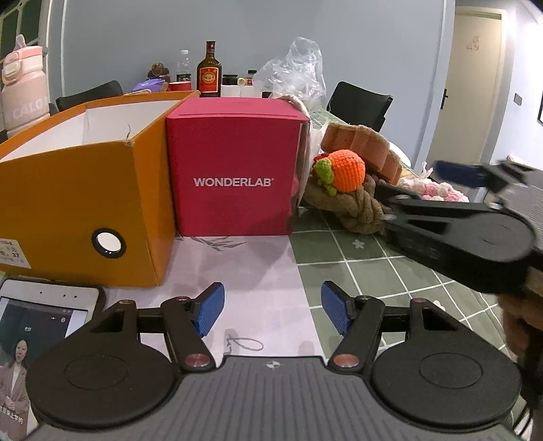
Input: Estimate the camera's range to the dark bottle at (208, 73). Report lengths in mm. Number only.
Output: 807
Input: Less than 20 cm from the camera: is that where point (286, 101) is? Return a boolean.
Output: False
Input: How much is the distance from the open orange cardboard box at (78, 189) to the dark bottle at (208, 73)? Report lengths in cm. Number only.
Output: 89.4
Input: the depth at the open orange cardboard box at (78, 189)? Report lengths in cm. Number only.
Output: 12.1
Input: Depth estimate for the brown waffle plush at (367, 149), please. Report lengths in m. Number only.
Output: 0.231
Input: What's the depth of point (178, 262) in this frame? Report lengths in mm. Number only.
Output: 212
